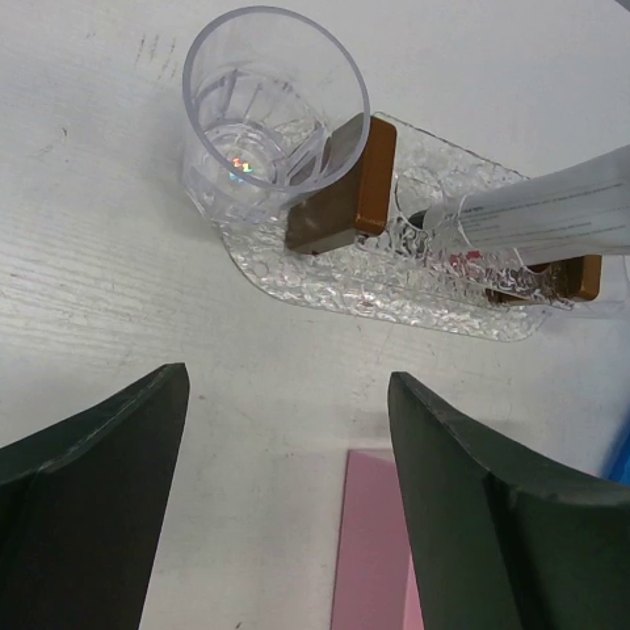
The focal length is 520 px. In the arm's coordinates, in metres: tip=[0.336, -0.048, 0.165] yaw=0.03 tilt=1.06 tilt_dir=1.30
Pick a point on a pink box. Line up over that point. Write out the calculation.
Pink box: pixel (377, 597)
Where the gripper would land: (166, 374)
Gap right in the image ≈ 0.109 m
Gap up in the image ≈ -0.122 m
Image right, in the arm's axes = (cos(yaw), sin(yaw)) = (cos(0.03), sin(0.03)) = (1.000, 0.030)
Image up, in the arm's axes = (-sin(yaw), cos(yaw)) = (-0.030, 1.000)
Move = gap right × image right + gap up × image up = 0.109 × (1.000, 0.030) + (-0.122) × (-0.030, 1.000) = (0.113, -0.119) m
Target = tip + move = (0.336, -0.048) + (0.113, -0.119) = (0.449, -0.167) m
Length of the move = √(0.113² + (-0.119)²) = 0.164 m
Lined up before moving (within 0.02 m)? 0.164 ≥ 0.02, so no
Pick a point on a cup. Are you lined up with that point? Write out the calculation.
Cup: pixel (274, 92)
Where the gripper would land: (166, 374)
Gap right in the image ≈ 0.041 m
Gap up in the image ≈ 0.151 m
Image right, in the arm's axes = (cos(yaw), sin(yaw)) = (cos(0.03), sin(0.03)) = (1.000, 0.030)
Image up, in the arm's axes = (-sin(yaw), cos(yaw)) = (-0.030, 1.000)
Move = gap right × image right + gap up × image up = 0.041 × (1.000, 0.030) + 0.151 × (-0.030, 1.000) = (0.036, 0.152) m
Target = tip + move = (0.336, -0.048) + (0.036, 0.152) = (0.372, 0.104) m
Length of the move = √(0.036² + 0.152²) = 0.156 m
Lined up (within 0.02 m)? 0.156 ≥ 0.02, so no
